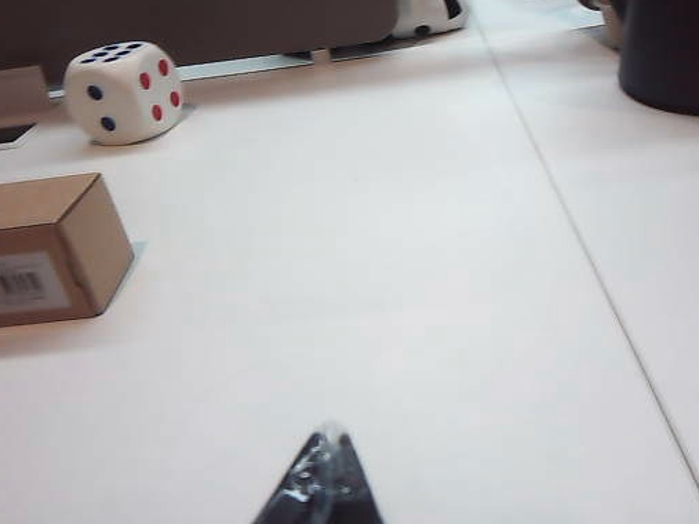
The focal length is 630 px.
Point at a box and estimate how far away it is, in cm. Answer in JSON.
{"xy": [32, 251], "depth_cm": 35.7}
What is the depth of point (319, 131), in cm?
58.2
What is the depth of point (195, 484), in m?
0.27
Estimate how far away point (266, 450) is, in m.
0.28
